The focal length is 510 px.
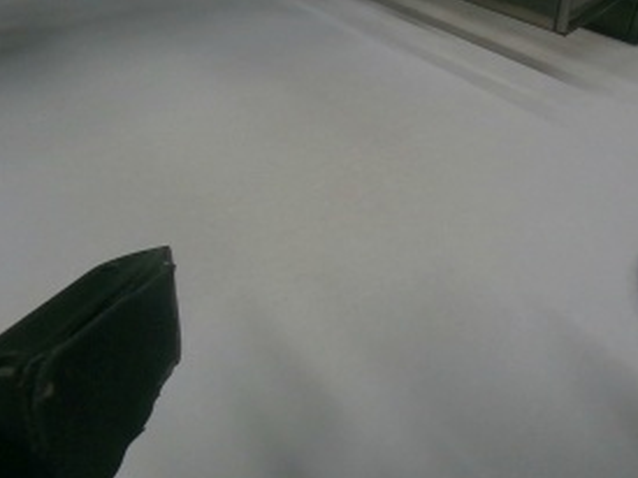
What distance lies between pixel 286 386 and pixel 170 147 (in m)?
0.150

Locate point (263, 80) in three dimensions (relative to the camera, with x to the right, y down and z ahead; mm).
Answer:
(-32, -93, 298)

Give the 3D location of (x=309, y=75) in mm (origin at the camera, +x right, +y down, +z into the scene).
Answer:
(-5, -96, 298)

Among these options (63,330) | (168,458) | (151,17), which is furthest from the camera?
(151,17)

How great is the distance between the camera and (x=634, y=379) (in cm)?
14.3

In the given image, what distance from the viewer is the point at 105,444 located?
0.070 m

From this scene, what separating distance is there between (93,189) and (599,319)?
218mm

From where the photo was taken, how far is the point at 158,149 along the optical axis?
10.19 inches

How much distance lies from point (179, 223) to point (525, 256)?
140 millimetres

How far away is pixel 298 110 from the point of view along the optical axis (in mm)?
271

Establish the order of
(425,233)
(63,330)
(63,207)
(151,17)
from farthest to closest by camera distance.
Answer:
(151,17)
(63,207)
(425,233)
(63,330)

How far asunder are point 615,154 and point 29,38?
15.27 inches

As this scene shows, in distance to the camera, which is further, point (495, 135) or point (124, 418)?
point (495, 135)

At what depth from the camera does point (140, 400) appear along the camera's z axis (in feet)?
0.256

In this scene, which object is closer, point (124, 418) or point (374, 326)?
point (124, 418)

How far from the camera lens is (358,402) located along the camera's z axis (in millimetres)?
151

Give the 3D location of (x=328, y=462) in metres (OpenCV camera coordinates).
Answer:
(0.003, 0.062, 0.140)

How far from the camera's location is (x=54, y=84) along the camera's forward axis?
32.0 centimetres

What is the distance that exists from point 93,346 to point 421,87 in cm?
24.6

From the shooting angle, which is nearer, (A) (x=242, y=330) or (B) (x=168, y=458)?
(B) (x=168, y=458)

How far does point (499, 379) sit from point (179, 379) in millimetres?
100

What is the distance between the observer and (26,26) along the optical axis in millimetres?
393

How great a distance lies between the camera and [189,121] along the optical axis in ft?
0.901
